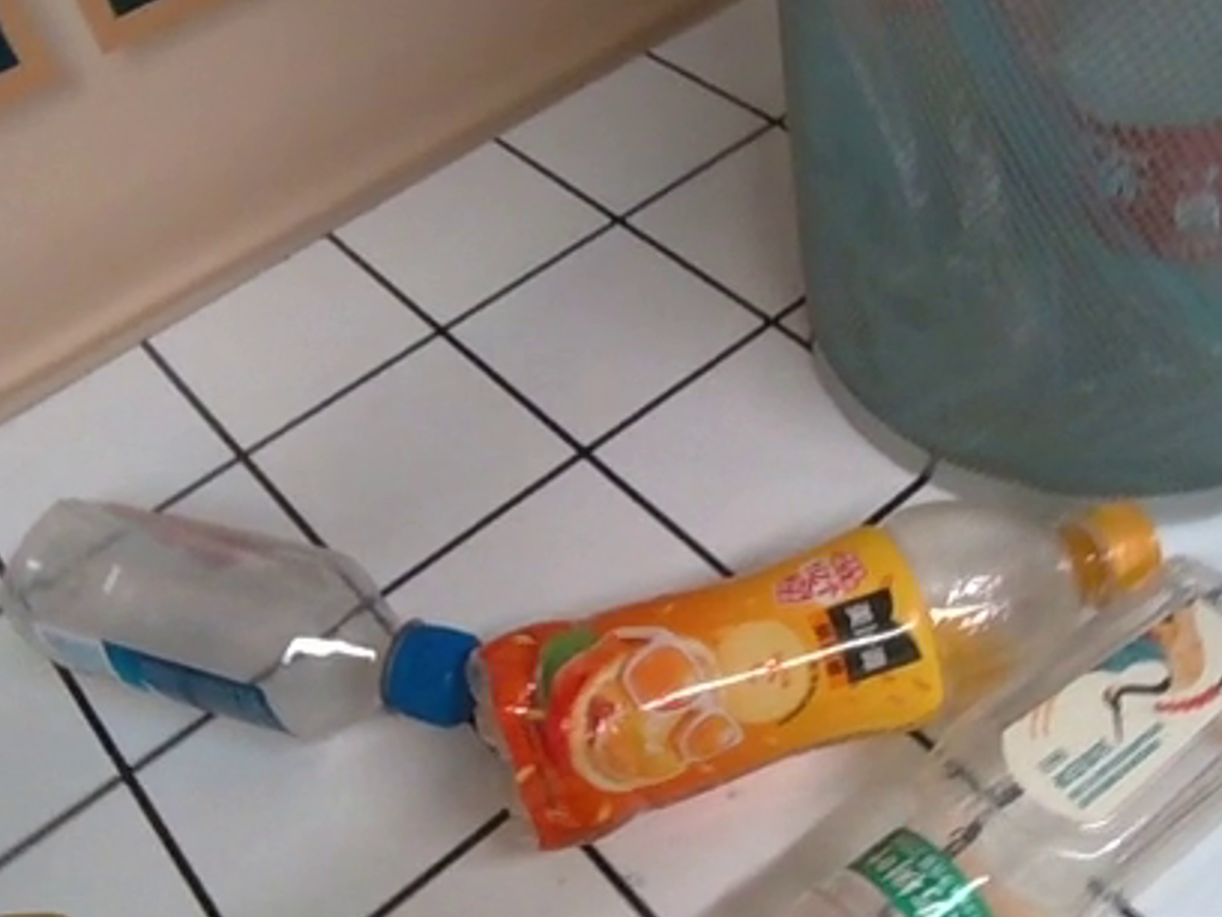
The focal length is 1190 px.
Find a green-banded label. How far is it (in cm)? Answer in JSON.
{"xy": [941, 906], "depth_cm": 29.0}
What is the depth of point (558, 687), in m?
0.325
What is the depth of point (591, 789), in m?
0.324
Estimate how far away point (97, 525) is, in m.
0.407
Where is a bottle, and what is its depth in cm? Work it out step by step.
Pixel: (244, 627)
Edge pixels: (216, 714), (265, 538)
Size in the image = sqrt((265 - 216)^2 + (714 - 538)^2) = 183 px
Physical size ≈ 6.0 cm
Distance = focal length * physical size / size in the image = 1190 * 6.0 / 183 = 39.0 cm
